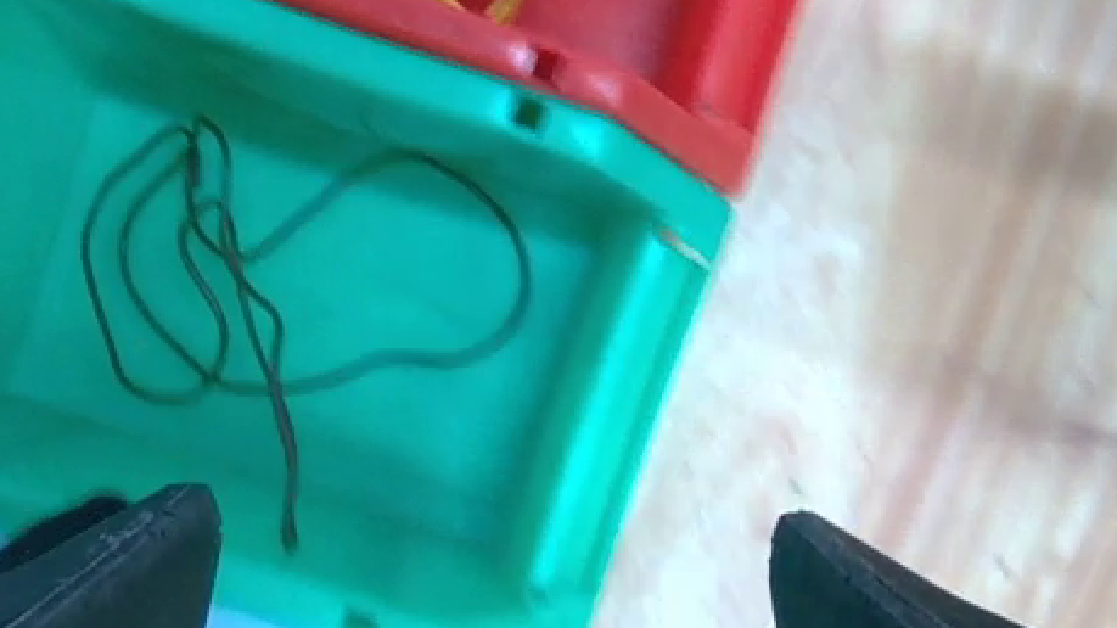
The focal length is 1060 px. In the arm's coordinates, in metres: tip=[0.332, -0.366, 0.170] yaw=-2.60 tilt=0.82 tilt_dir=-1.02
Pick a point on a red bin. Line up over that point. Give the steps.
Red bin: at (646, 37)
Going straight down, the gripper lands at: (499, 428)
Gap right in the picture ≈ 0.038 m
Gap up in the picture ≈ 0.107 m
Picture right, in the arm's axes = (cos(yaw), sin(yaw)) = (cos(-2.60), sin(-2.60)) = (-0.857, -0.516)
Picture up, in the arm's axes = (-sin(yaw), cos(yaw)) = (0.516, -0.857)
Move = gap right * picture right + gap up * picture up = 0.038 * (-0.857, -0.516) + 0.107 * (0.516, -0.857) = (0.023, -0.111) m
Goal = tip + move = (0.332, -0.366) + (0.023, -0.111) = (0.355, -0.477) m
Length of the move = sqrt(0.023^2 + (-0.111)^2) = 0.113 m
Already lined up (within 0.02 m)? 0.113 >= 0.02, so no
